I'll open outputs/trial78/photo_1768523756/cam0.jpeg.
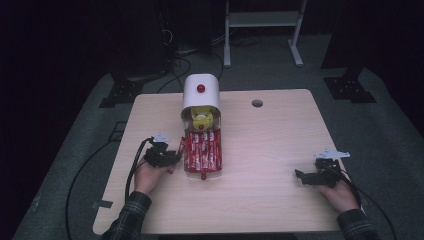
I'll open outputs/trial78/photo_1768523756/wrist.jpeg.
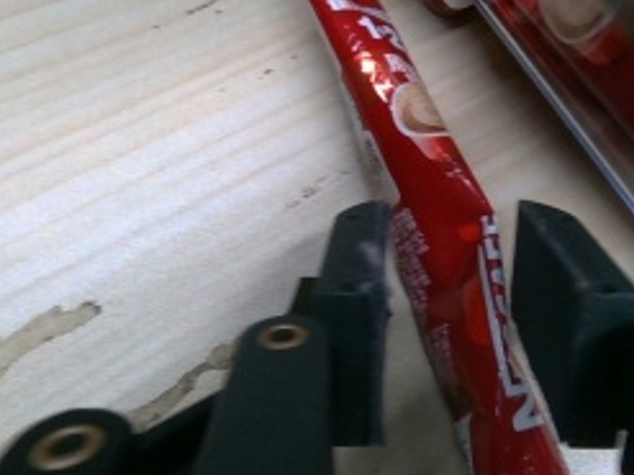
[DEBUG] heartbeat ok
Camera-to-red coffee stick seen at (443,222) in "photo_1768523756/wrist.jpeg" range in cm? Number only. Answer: 8.9
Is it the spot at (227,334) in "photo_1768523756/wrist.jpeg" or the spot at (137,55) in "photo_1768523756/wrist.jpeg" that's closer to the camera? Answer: spot at (227,334) in "photo_1768523756/wrist.jpeg"
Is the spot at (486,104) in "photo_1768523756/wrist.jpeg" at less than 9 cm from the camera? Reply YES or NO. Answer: NO
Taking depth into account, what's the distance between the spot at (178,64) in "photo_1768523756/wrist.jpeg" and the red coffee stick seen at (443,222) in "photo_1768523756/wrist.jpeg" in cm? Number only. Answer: 8.0
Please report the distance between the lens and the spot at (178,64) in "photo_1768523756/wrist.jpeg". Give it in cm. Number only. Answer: 13.6
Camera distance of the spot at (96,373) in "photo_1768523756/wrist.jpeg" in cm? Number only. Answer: 11.2
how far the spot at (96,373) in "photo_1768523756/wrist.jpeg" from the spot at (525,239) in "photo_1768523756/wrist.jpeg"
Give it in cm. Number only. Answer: 8.2
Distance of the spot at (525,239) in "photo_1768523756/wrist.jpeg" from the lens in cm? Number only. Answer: 8.6
